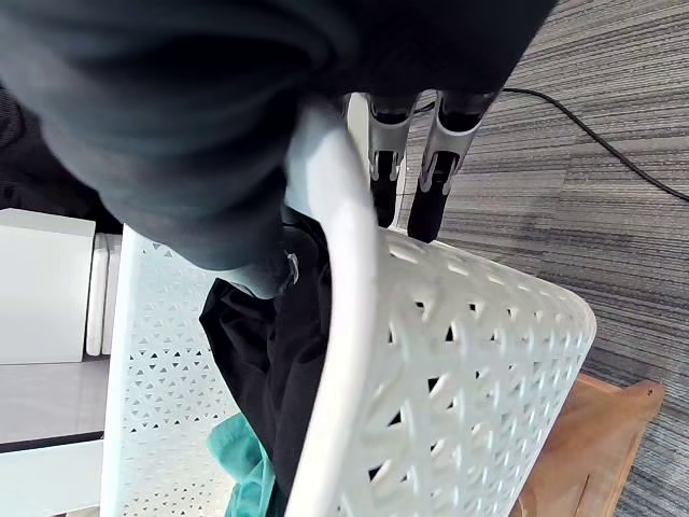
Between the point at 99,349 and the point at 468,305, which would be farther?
the point at 99,349

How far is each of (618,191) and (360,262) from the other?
61.6 centimetres

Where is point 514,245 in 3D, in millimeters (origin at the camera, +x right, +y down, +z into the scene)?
(339, -48, 617)

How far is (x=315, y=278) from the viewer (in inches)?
3.77

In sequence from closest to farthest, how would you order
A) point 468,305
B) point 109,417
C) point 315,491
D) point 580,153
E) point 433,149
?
1. point 315,491
2. point 468,305
3. point 433,149
4. point 109,417
5. point 580,153

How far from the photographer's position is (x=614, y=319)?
1.575 ft

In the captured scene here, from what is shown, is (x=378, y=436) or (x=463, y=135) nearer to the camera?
(x=378, y=436)

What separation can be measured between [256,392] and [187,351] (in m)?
0.099

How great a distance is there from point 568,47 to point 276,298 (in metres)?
0.745

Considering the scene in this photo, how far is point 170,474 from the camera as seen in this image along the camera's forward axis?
25.4 centimetres

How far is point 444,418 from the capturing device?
90 millimetres

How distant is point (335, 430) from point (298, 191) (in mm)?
49

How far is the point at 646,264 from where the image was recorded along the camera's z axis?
455 millimetres

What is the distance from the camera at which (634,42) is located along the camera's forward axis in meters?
0.483

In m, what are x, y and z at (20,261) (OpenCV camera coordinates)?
(-0.431, -0.012, 0.435)

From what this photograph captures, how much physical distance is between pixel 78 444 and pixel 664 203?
0.800 m

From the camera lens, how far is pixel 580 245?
0.526 metres

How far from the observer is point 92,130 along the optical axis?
0.047m

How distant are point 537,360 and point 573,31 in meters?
0.710

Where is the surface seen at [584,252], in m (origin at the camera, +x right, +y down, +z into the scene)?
(0.400, -0.029, 0.521)

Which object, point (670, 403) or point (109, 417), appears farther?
point (670, 403)

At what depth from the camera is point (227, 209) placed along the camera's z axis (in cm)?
6.1

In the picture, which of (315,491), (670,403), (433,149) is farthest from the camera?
(670,403)
